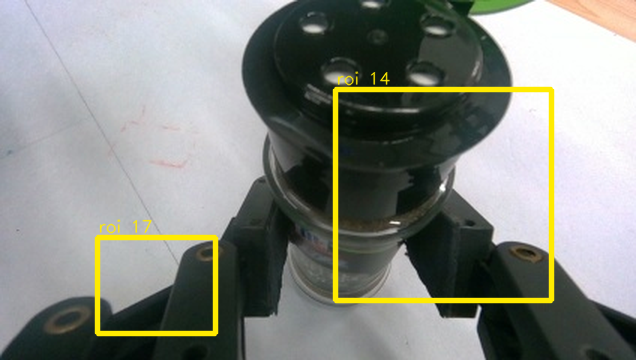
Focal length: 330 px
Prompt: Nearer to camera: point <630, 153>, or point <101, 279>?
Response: point <101, 279>

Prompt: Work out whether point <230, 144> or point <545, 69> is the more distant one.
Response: point <545, 69>

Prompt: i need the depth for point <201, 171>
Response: 16.2 centimetres

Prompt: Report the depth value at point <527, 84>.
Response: 19.3 centimetres

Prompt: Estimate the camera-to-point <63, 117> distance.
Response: 18.0 centimetres

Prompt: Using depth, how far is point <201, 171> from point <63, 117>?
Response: 9.1 centimetres

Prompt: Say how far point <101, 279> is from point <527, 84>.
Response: 24.3 centimetres

